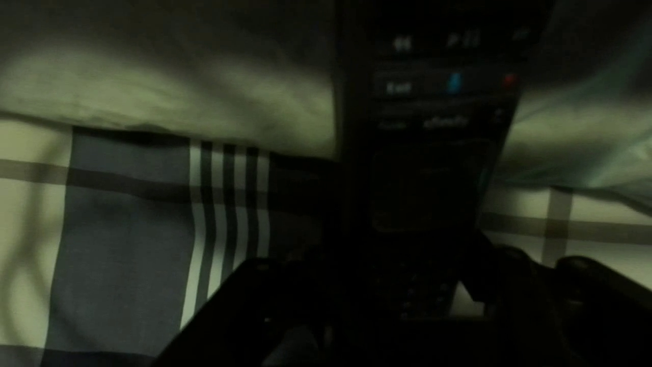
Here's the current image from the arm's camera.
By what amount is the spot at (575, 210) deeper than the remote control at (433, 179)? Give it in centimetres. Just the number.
6.9

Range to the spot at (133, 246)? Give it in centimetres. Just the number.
17.6

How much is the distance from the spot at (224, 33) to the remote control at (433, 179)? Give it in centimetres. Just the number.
7.1

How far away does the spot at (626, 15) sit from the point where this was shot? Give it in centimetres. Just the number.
9.2

